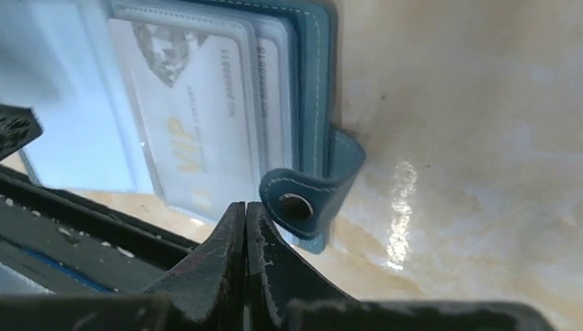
**Estimate depth: the surface at x=444, y=98. (Unit: millimeters)**
125 mm

**Distance of the pale card seen at x=199, y=130 from the lens? (Unit: millimeters)**
159 mm

**between the surface at x=411, y=201 and the surface at x=487, y=44 which is further from camera**
the surface at x=411, y=201

**Less than 210 mm from the camera: is that where the surface at x=176, y=66 is?**
yes

